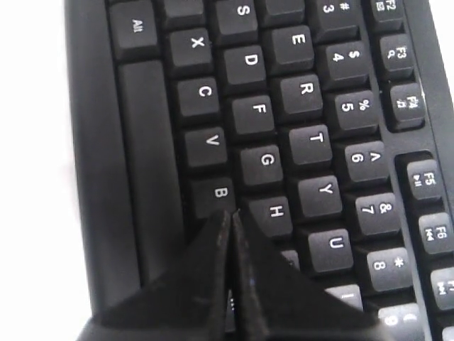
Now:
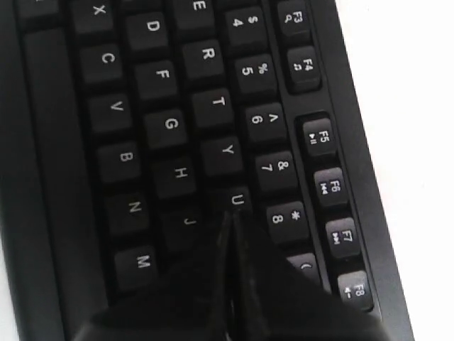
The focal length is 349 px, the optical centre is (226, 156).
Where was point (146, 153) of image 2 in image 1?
[241, 189]
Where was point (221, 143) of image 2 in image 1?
[319, 183]
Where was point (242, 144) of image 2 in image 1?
[341, 184]
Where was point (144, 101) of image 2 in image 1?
[240, 136]
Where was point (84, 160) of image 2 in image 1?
[180, 194]
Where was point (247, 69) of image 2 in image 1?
[347, 105]
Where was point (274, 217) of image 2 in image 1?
[376, 264]
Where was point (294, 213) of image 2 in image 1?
[397, 260]
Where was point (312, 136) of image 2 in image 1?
[417, 177]
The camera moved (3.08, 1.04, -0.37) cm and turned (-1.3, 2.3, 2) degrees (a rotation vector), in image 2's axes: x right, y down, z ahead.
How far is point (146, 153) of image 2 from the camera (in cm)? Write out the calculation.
In image 1: (241, 189)
Lens distortion: small
With the camera's turn undone = (241, 189) rotated by (1.3, -2.3, -2) degrees = (228, 181)
Parallax in x = 228 - 146 = 82 px
Pixels from centre = 228 - 226 = 2 px
Depth = (focal length × move right - pixels from centre × move ahead) / parallax = (349 × 3.08 - 2 × (-0.37)) / 82 = (1074.92 - (-0.74)) / 82 = 1075.66 / 82 = 13.1 cm
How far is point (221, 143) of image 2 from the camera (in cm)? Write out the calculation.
In image 1: (319, 183)
Lens distortion: small
With the camera's turn undone = (319, 183) rotated by (1.3, -2.3, -2) degrees = (305, 172)
Parallax in x = 305 - 221 = 84 px
Pixels from centre = 305 - 226 = 79 px
Depth = (focal length × move right - pixels from centre × move ahead) / parallax = (349 × 3.08 - 79 × (-0.37)) / 84 = (1074.92 - (-29.23)) / 84 = 1104.15 / 84 = 13.1 cm
